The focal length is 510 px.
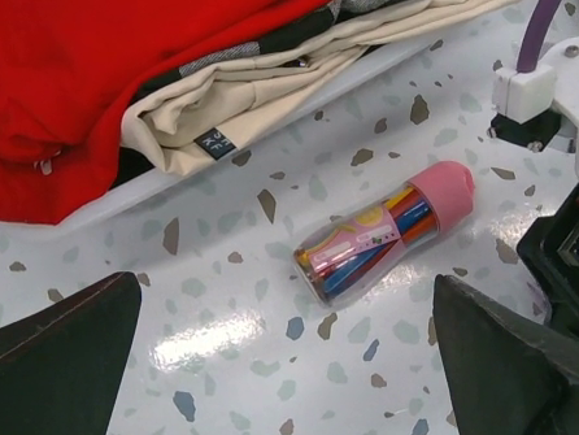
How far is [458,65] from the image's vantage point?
39.0cm

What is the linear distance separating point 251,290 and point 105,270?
4.26 inches

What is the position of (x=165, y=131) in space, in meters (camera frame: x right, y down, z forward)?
(-0.060, -0.041, 0.246)

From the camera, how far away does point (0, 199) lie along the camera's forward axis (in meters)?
0.266

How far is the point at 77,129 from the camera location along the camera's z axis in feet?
0.863

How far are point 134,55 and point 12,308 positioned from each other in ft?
0.761

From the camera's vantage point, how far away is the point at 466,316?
11.7 cm

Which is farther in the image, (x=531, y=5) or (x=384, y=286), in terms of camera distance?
(x=531, y=5)

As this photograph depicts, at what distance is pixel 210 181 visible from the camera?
38.5cm

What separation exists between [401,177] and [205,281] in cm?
16.1

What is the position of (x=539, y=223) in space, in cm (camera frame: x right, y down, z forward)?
(11.2, 0.3, 22.1)

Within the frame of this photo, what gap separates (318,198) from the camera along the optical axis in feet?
1.226

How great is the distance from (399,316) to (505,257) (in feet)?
0.283

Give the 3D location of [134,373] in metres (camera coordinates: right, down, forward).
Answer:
(-0.106, 0.107, 0.354)

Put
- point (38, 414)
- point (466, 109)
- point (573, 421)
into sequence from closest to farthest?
point (573, 421) → point (38, 414) → point (466, 109)

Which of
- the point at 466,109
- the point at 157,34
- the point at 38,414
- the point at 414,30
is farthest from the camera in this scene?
the point at 466,109

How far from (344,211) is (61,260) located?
0.694 feet

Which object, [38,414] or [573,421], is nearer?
[573,421]

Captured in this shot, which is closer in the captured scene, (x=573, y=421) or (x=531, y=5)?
(x=573, y=421)

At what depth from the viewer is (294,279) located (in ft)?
1.182

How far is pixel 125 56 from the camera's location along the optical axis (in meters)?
0.244

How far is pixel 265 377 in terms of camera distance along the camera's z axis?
0.345 meters

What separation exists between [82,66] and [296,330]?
21.1cm
